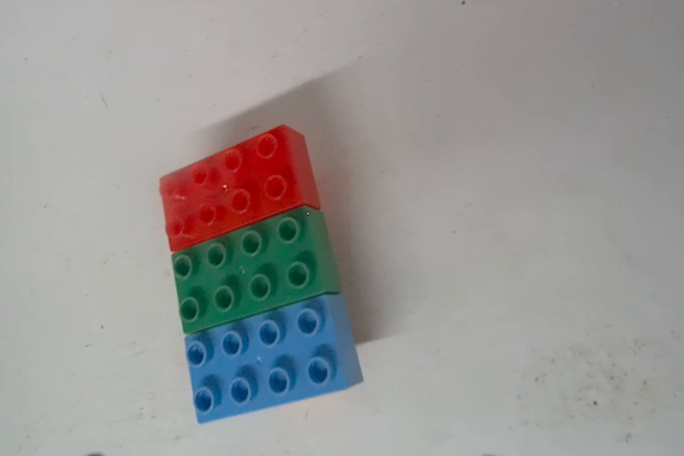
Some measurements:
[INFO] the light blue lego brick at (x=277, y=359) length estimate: 6.6 cm
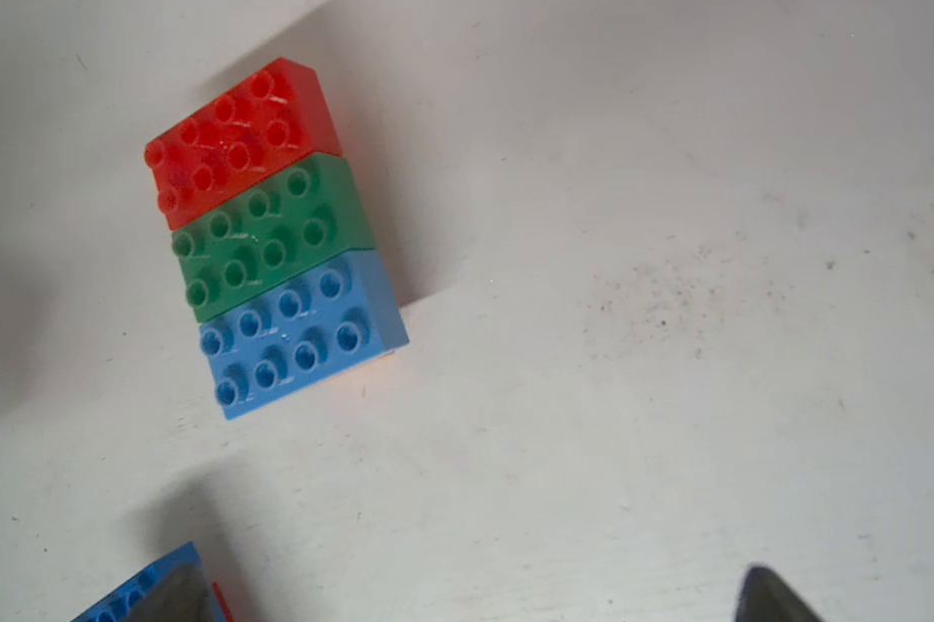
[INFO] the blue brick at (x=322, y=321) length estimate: 6.7 cm
